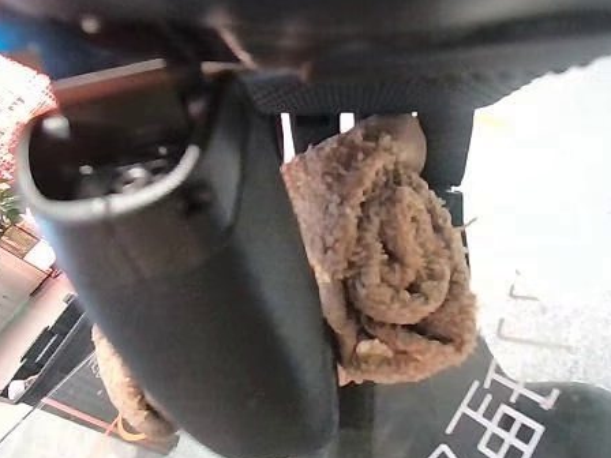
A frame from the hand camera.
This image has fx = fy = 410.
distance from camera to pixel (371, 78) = 6.3 cm.
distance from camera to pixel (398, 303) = 8.1 cm.
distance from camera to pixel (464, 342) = 8.4 cm.
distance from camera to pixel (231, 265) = 6.2 cm.
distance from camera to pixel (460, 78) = 6.4 cm.
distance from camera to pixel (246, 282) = 6.4 cm.
